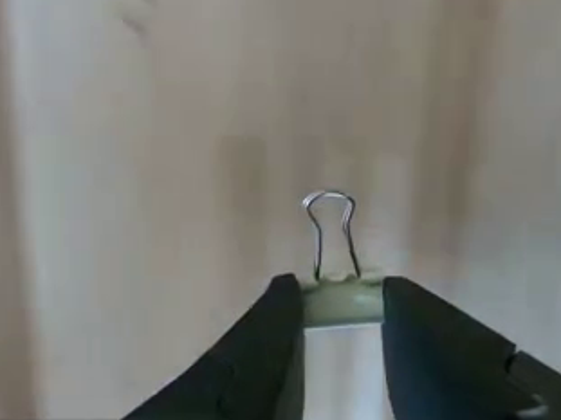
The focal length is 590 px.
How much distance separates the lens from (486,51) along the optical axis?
0.371 ft

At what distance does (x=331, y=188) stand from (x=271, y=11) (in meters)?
0.039

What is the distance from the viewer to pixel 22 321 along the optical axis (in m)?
0.156

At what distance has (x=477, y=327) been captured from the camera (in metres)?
0.082

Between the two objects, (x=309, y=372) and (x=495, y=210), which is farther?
(x=309, y=372)

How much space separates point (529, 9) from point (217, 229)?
80 millimetres

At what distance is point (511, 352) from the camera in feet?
0.242

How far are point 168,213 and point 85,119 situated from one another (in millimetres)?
28

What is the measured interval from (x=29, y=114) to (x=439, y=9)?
94 millimetres

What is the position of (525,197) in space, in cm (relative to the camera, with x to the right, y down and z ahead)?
(5.1, -0.3, 12.0)

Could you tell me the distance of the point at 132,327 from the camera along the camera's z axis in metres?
0.150

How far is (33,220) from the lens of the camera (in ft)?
0.478

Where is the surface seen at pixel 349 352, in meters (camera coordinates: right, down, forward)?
(0.017, 0.034, 0.140)

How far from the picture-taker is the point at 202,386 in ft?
0.214

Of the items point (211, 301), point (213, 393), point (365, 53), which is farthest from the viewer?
point (211, 301)

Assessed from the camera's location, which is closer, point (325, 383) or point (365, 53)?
point (365, 53)

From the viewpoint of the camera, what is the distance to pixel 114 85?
130 millimetres

